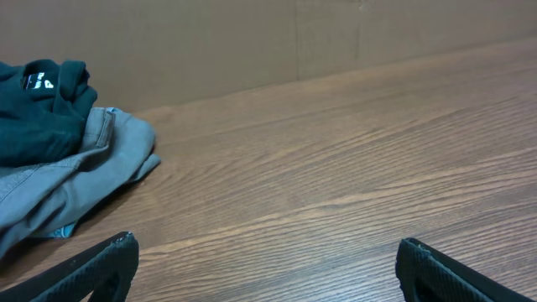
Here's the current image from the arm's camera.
> If the robot shifts sideways to the camera's right, does it go away from or toward the dark garment at pixel (47, 96)?
away from
> Nudging the grey garment at pixel (51, 192) so it sits nearer the image's vertical centre line means moving it which way, right or left?
right
> Would nudging the camera rightward bring the grey garment at pixel (51, 192) closer to the middle of the view?
no
> Measuring x from the photo's centre, increasing to the right, is the dark garment at pixel (47, 96)'s horizontal error positive or negative?
negative
